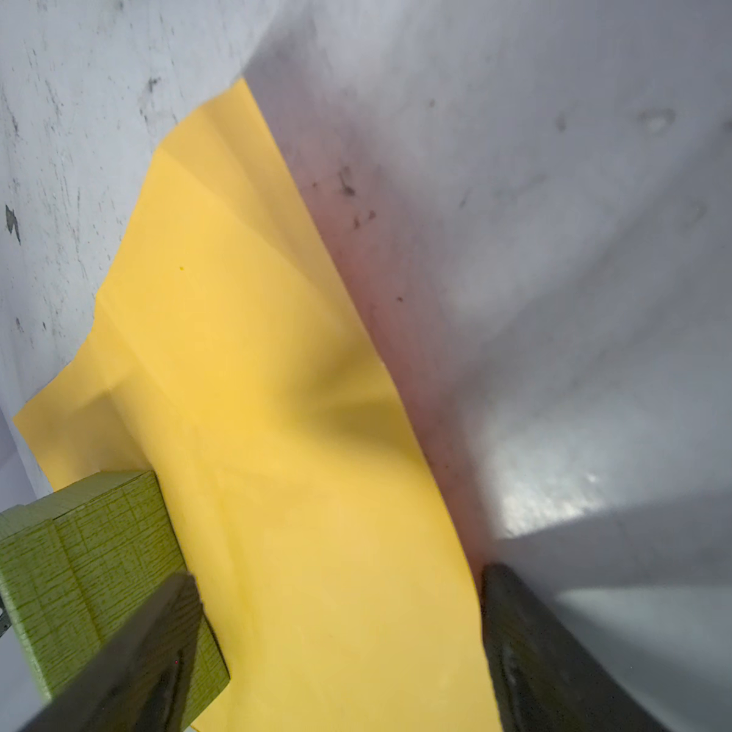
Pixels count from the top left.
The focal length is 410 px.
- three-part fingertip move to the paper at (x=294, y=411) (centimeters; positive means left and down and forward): [1.2, -2.5, 3.2]
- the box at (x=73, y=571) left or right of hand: left
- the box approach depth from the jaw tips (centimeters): 7.7
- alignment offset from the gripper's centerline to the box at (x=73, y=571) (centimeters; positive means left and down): [13.3, 9.5]
